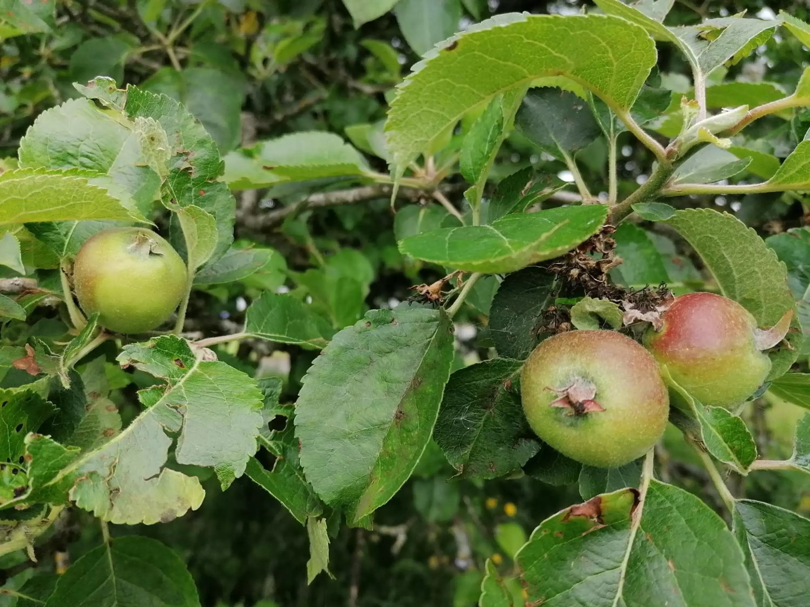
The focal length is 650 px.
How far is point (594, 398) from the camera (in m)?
0.17
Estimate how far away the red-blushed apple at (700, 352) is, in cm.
18.5
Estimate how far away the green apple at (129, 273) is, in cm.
20.6
